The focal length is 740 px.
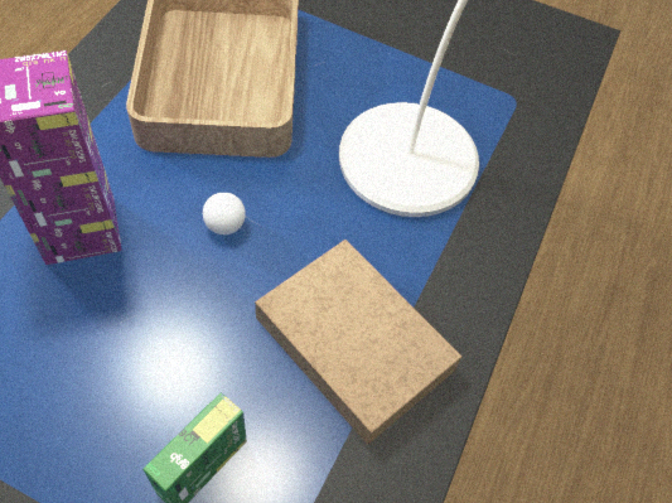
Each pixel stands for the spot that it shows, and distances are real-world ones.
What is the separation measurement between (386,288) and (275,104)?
285 millimetres

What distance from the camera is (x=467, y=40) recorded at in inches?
37.31

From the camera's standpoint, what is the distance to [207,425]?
1.910 ft

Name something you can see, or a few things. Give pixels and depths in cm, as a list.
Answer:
- box [357,339]: 67.7 cm
- tray [216,68]: 88.9 cm
- ball [223,213]: 73.6 cm

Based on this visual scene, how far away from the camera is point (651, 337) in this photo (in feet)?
4.811

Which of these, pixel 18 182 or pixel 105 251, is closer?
pixel 18 182

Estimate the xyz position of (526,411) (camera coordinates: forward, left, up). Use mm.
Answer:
(1367, -352, -296)

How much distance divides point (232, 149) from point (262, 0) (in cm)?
22.7

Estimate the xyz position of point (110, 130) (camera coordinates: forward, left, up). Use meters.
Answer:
(0.832, 0.252, 0.135)

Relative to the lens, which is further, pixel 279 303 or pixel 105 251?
pixel 105 251

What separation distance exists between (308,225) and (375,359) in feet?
0.596

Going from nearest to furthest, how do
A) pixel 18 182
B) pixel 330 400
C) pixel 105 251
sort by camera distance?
pixel 18 182, pixel 330 400, pixel 105 251

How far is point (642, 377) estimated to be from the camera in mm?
1419

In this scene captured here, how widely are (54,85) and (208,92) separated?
293 millimetres

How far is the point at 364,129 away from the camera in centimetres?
83.4

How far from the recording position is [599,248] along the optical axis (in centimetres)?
157.1

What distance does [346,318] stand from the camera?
2.257 ft

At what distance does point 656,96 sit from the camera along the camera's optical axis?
1.823 m
